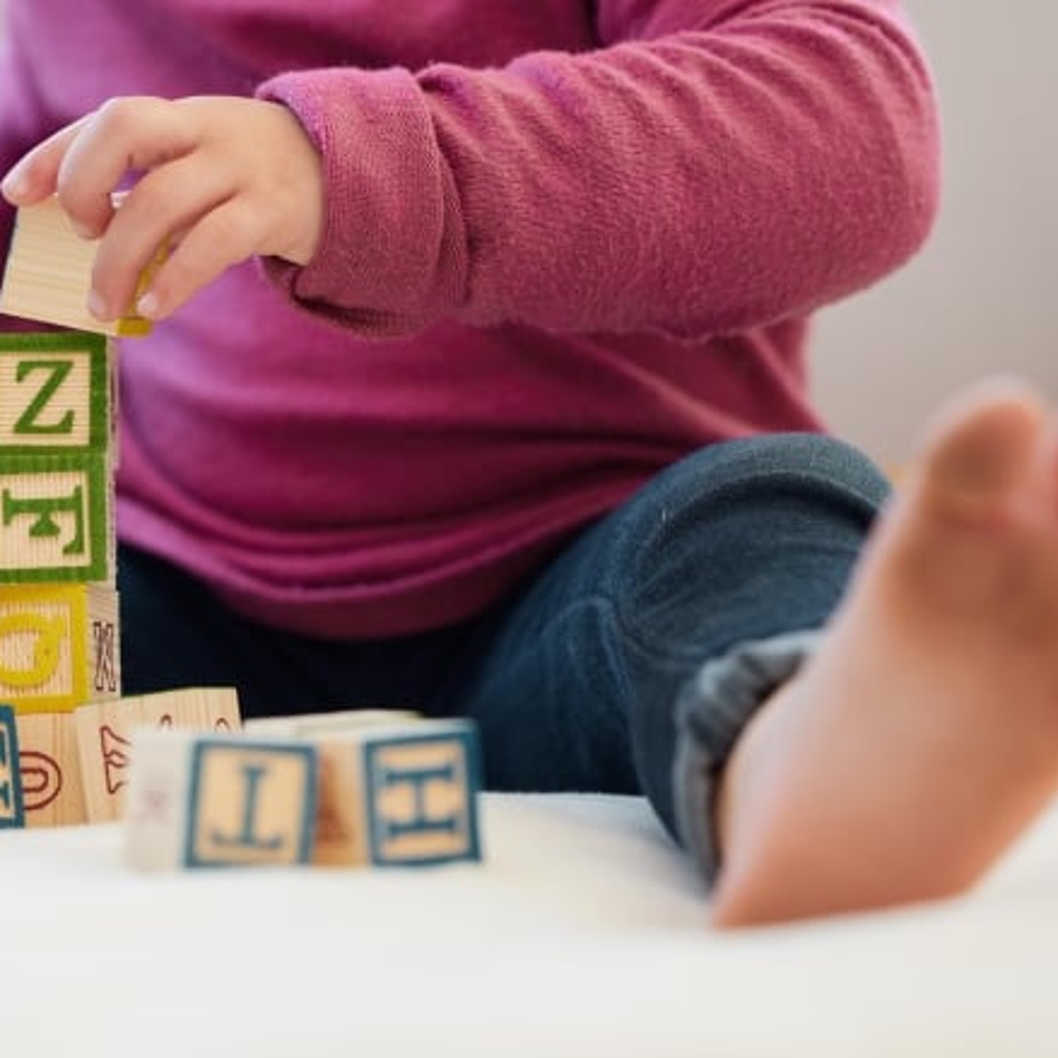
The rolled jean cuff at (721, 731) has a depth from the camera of 67 cm.
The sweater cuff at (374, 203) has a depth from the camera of 76 cm.
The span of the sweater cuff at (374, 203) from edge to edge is 7 cm.
